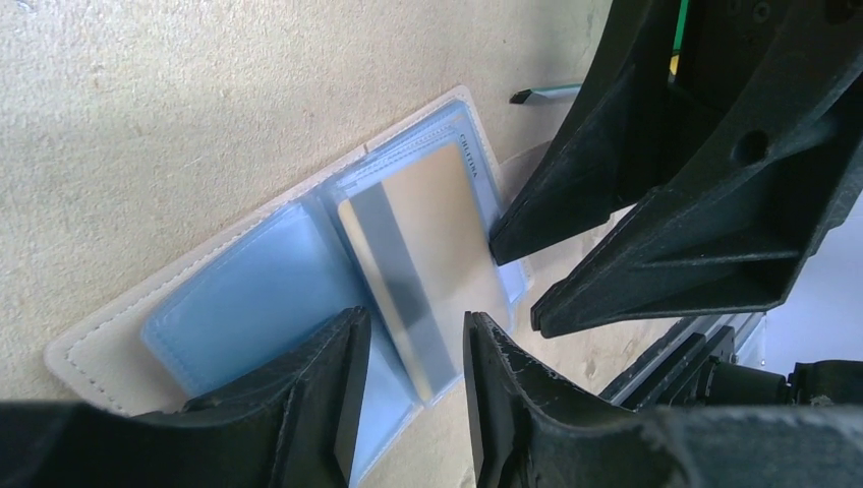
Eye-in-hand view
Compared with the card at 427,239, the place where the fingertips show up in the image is lower.
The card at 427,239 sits 0.03 meters from the gripper's fingertips.
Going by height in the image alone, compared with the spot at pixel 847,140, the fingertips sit lower.
